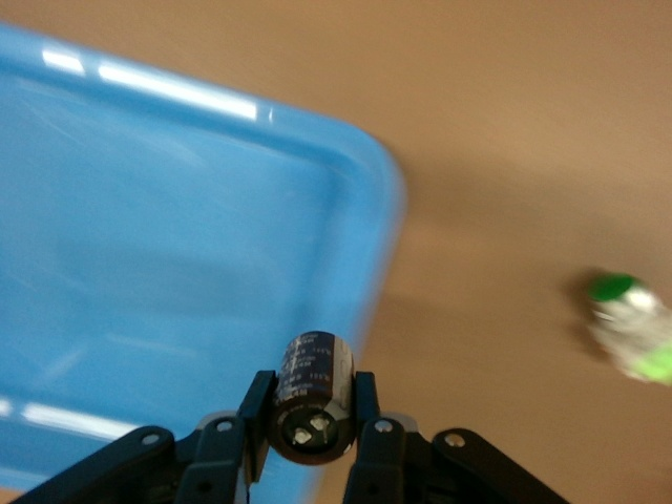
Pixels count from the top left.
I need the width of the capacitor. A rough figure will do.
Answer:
Approximately 3 cm
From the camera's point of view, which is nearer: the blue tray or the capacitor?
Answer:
The capacitor
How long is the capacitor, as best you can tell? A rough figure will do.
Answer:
Approximately 5 cm
